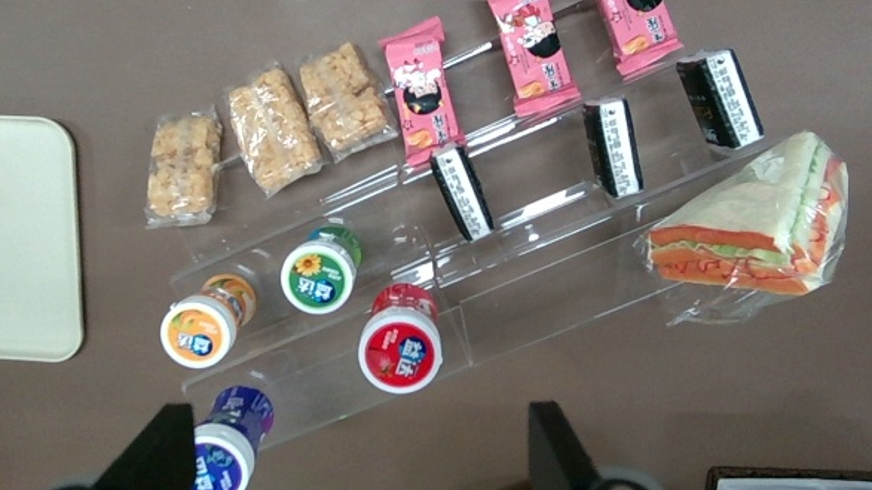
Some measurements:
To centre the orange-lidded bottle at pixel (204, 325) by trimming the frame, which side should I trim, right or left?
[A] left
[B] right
[B]
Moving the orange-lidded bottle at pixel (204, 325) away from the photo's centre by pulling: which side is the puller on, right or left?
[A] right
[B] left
[B]
